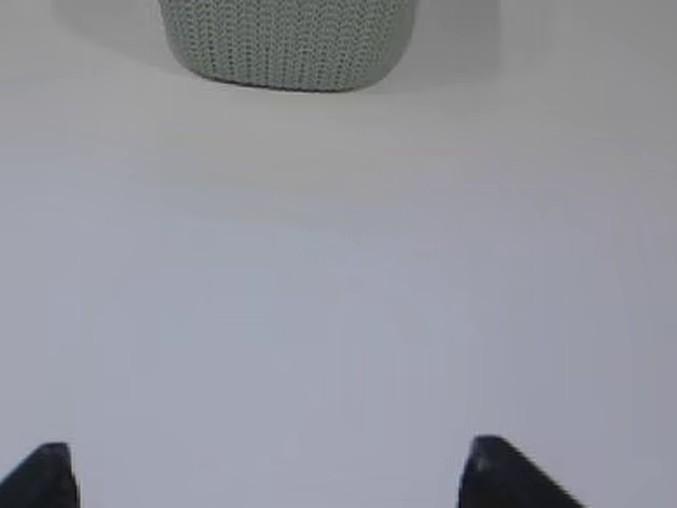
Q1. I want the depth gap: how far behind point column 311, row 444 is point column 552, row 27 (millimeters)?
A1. 203 mm

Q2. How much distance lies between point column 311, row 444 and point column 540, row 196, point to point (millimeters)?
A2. 194 mm

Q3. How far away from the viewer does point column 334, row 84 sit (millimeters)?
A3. 495 mm

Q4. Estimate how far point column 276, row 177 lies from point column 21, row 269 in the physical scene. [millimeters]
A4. 139 mm

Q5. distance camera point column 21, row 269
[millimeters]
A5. 400 mm

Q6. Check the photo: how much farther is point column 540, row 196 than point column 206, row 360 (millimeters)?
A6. 87 mm

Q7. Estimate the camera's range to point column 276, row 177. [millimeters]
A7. 456 mm

